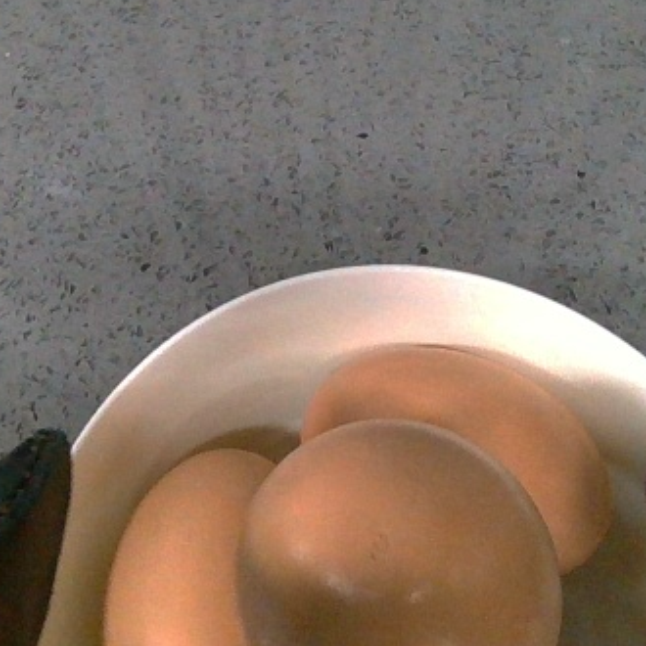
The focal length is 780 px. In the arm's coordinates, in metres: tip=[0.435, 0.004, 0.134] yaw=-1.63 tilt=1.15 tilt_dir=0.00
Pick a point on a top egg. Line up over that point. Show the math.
Top egg: at (402, 574)
Where the gripper would land: (346, 456)
Gap right in the picture ≈ 0.006 m
Gap up in the picture ≈ -0.018 m
Picture right, in the arm's axes = (cos(yaw), sin(yaw)) = (cos(-1.63), sin(-1.63)) = (-0.059, -0.998)
Picture up, in the arm's axes = (-sin(yaw), cos(yaw)) = (0.998, -0.059)
Move = gap right × picture right + gap up × picture up = 0.006 × (-0.059, -0.998) + (-0.018) × (0.998, -0.059) = (-0.018, -0.005) m
New position = tip + move = (0.435, 0.004) + (-0.018, -0.005) = (0.417, -0.001) m
Length of the move = √((-0.018)² + (-0.005)²) = 0.019 m
Already lined up (within 0.02 m)? 0.019 < 0.02, so yes
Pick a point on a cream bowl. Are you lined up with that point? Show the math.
Cream bowl: at (226, 370)
Where the gripper would land: (346, 456)
Gap right in the picture ≈ -0.023 m
Gap up in the picture ≈ 0.029 m
Picture right, in the arm's axes = (cos(yaw), sin(yaw)) = (cos(-1.63), sin(-1.63)) = (-0.059, -0.998)
Picture up, in the arm's axes = (-sin(yaw), cos(yaw)) = (0.998, -0.059)
Move = gap right × picture right + gap up × picture up = -0.023 × (-0.059, -0.998) + 0.029 × (0.998, -0.059) = (0.030, 0.021) m
New position = tip + move = (0.435, 0.004) + (0.030, 0.021) = (0.465, 0.025) m
Length of the move = √(0.030² + 0.021²) = 0.037 m
Lined up (within 0.02 m)? 0.037 ≥ 0.02, so no
